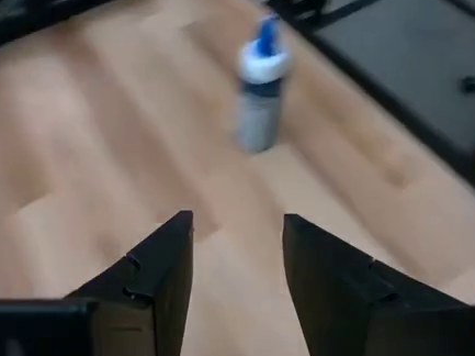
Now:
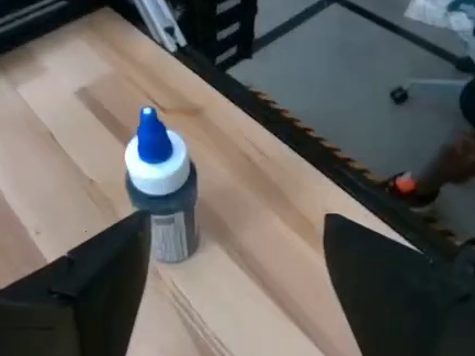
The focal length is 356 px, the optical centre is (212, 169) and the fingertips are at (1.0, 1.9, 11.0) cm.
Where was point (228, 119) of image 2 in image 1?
[306, 59]
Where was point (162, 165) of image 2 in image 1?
[271, 59]
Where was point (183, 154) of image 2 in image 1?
[283, 54]
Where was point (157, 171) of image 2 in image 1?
[265, 62]
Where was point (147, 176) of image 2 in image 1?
[260, 65]
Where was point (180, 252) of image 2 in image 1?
[263, 141]
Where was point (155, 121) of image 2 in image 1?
[269, 26]
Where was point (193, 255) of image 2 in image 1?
[270, 149]
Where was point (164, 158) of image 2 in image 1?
[271, 54]
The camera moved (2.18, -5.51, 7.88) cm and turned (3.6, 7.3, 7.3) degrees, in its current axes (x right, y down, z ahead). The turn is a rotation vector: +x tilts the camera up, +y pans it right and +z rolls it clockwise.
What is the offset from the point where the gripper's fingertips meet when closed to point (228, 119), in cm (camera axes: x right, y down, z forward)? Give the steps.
Same point in image 1: (306, 59)
Lens distortion: small
Without the rotation = (306, 59) rotated by (-3.6, -7.3, -7.3) degrees = (245, 77)
Parallax in y = 77 - 119 = -42 px
Pixels from centre = 77 - 169 = -92 px
Depth = (focal length · move down - pixels from centre · move ahead) / parallax = (356 · (-5.51) - (-92) · 7.88) / (-42) = (-1961.56 - (-724.96)) / (-42) = -1236.6 / (-42) = 29.4 cm
Right of the camera = (x - centre x) · depth / focal length = (228 - 212) · 29.4 / 356 = 1.3 cm
Down from the camera = (y - centre y) · depth / focal length = (119 - 169) · 29.4 / 356 = -4.1 cm
Offset = (right, down, depth) - fingertips = (1.3, -4.1, 29.4) - (1.0, 1.9, 11.0) = (0.3, -6.0, 18.4) cm
If I closed now, would that point be between the fingertips? no
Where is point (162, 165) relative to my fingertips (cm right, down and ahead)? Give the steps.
Same point in image 1: (271, 59)
Lens distortion: small
Without the rotation = (271, 59) rotated by (-3.6, -7.3, -7.3) degrees = (212, 80)
Parallax in y = 80 - 165 = -85 px
Pixels from centre = 80 - 169 = -89 px
Depth = (focal length · move down - pixels from centre · move ahead) / parallax = (356 · (-5.51) - (-89) · 7.88) / (-85) = (-1961.56 - (-701.32)) / (-85) = -1260.24 / (-85) = 14.8 cm
Right of the camera = (x - centre x) · depth / focal length = (162 - 212) · 14.8 / 356 = -2.1 cm
Down from the camera = (y - centre y) · depth / focal length = (165 - 169) · 14.8 / 356 = -0.2 cm
Offset = (right, down, depth) - fingertips = (-2.1, -0.2, 14.8) - (1.0, 1.9, 11.0) = (-3.1, -2.1, 3.8) cm
If I closed now, would that point be between the fingertips? no
